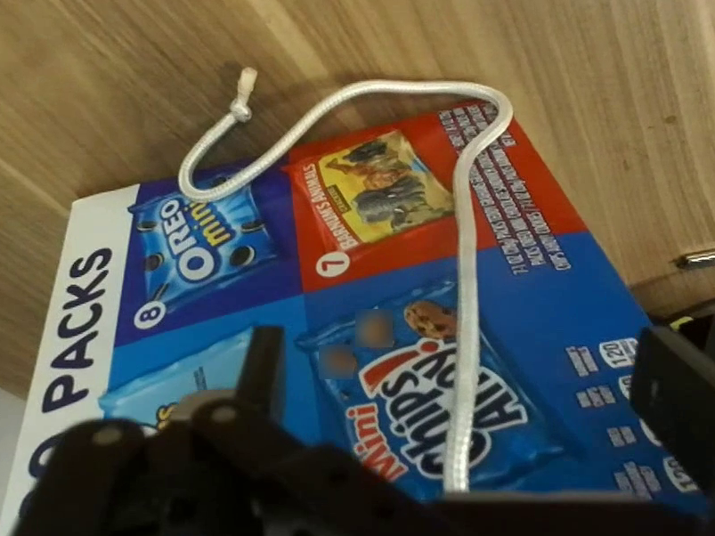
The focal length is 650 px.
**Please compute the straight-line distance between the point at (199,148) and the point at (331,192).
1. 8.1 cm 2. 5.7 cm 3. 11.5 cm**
1

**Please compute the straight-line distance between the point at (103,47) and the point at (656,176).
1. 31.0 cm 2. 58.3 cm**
1

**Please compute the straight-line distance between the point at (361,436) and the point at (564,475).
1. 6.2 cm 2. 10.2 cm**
1

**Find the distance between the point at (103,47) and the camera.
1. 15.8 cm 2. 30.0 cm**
2

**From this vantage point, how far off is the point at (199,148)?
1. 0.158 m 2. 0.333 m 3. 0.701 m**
2

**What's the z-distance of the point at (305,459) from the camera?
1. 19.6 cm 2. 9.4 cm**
2

